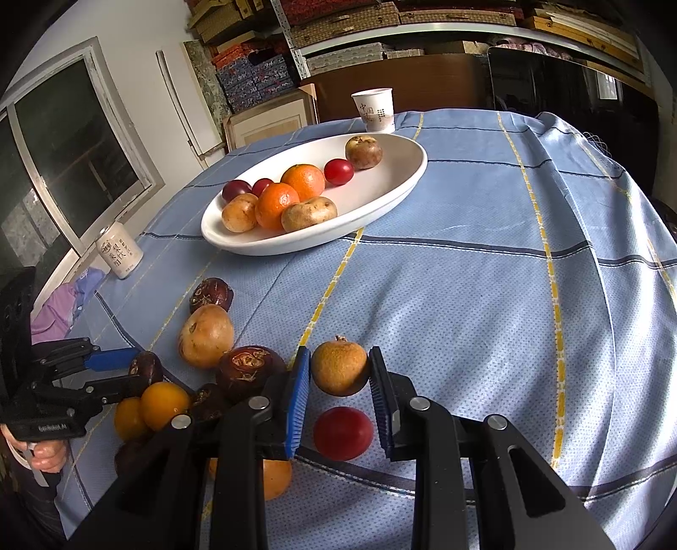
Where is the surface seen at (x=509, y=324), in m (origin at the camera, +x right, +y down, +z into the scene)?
(0.099, 0.021, 0.129)

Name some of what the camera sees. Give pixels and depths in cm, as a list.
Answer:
- tan fruit (339,367): 11.0 cm
- white dish (381,199): 17.9 cm

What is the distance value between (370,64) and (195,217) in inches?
43.98

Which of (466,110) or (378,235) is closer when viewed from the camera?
(378,235)

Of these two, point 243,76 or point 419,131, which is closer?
point 419,131

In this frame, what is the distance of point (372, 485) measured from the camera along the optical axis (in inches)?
3.79

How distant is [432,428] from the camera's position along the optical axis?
0.216 feet

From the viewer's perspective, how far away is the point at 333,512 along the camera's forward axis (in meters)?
0.090

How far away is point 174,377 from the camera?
6.69 inches

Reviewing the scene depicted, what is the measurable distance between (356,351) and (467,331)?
0.070 meters

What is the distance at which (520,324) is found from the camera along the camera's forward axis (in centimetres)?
12.7

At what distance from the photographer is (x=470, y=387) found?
114mm

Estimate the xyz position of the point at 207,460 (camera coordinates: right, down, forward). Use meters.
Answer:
(-0.043, 0.055, 0.063)

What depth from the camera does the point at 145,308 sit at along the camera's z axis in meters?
0.249

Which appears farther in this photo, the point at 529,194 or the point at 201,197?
the point at 201,197

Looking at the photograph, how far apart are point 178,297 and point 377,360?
231 mm

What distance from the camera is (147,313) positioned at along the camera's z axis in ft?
0.795

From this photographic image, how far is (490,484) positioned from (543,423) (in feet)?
0.225
